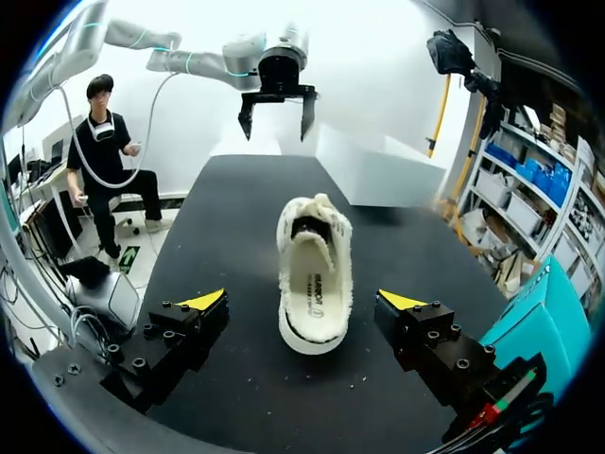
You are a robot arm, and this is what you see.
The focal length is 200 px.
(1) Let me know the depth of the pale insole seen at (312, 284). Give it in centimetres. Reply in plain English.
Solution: Looking through the camera, the pale insole seen at (312, 284) is about 22.8 cm away.
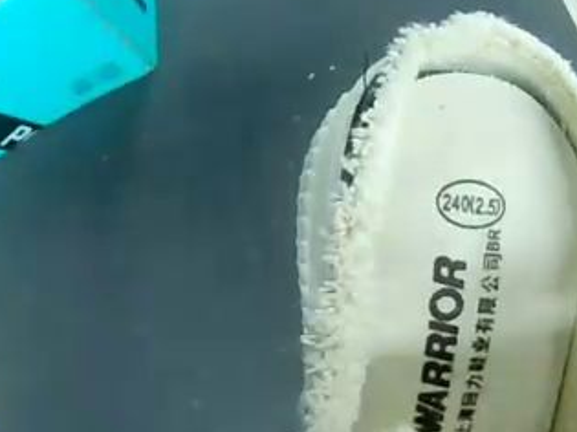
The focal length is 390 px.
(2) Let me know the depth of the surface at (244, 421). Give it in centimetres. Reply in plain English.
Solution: Looking through the camera, the surface at (244, 421) is about 25.8 cm away.
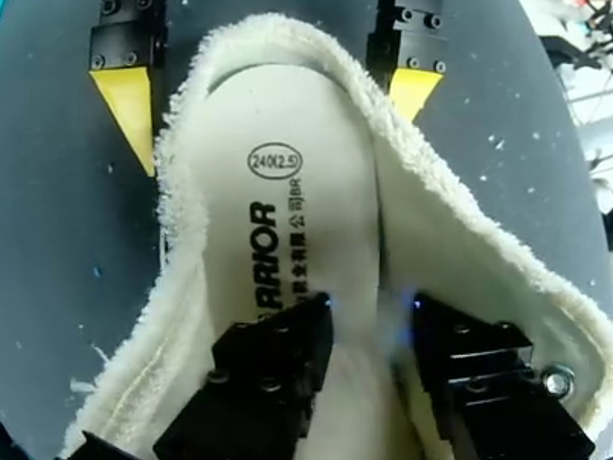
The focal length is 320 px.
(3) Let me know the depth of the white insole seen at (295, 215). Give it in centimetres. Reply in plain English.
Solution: Looking through the camera, the white insole seen at (295, 215) is about 10.5 cm away.
